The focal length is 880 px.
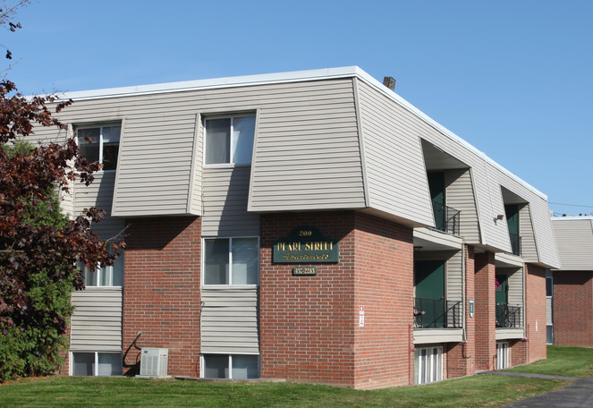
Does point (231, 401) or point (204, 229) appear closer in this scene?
point (231, 401)

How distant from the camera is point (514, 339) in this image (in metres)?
38.0

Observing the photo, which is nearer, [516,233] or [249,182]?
[249,182]

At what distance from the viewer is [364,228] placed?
70.5ft

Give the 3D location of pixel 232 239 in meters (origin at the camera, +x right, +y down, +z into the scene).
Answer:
(-1.63, 0.89, 22.09)

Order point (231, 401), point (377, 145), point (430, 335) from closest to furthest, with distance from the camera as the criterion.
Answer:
1. point (231, 401)
2. point (377, 145)
3. point (430, 335)

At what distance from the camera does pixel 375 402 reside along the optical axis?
61.8 ft

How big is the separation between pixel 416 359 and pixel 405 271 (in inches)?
158

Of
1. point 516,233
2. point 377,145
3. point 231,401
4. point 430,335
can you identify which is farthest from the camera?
point 516,233

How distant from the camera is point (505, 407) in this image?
20.3 m

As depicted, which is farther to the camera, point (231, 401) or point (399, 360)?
point (399, 360)

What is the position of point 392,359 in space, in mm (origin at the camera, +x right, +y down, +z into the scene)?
(2540, 4118, 23178)

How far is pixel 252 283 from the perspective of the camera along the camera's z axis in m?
21.9

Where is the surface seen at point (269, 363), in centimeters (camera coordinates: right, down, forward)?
(-65, 390, 2129)

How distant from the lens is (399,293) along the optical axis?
941 inches

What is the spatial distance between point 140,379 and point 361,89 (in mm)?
8946

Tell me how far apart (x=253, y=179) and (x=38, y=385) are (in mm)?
7162

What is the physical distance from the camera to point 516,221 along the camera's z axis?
131ft

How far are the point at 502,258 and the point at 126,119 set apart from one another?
18.0m

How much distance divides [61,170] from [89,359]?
11.2m

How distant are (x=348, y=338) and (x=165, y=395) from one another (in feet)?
14.9

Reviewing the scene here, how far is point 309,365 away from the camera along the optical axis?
20911 millimetres

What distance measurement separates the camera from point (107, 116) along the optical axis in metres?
23.4
